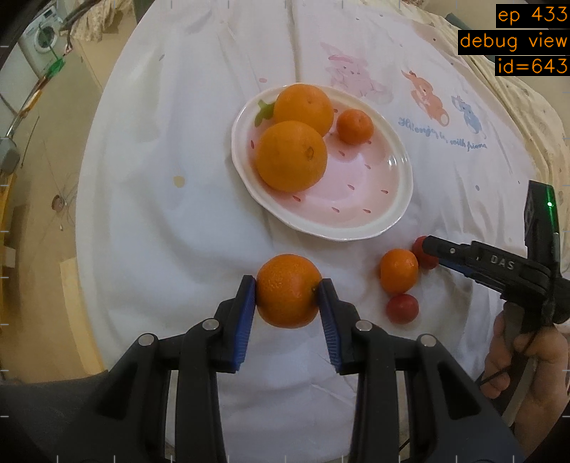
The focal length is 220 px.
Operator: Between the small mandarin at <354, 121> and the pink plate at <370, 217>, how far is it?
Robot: ~10.7 centimetres
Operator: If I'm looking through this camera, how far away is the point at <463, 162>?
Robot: ~27.4 centimetres
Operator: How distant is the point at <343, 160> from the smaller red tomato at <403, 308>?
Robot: ~16.7 centimetres
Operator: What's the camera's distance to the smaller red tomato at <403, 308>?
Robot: ~17.1 centimetres
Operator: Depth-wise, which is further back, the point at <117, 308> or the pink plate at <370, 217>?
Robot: the pink plate at <370, 217>
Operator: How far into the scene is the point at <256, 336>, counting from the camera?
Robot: ~15.4 centimetres
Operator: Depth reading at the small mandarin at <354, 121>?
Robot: ~21.2 centimetres
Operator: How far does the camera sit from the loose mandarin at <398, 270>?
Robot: ~17.6 centimetres
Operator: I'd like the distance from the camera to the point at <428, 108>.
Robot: ~29.2 centimetres
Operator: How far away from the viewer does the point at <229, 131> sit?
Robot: ~19.5 centimetres
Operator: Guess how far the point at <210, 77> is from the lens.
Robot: ~20.7 centimetres
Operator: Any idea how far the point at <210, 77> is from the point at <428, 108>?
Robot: ~36.1 centimetres
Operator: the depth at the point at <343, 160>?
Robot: ~23.2 centimetres
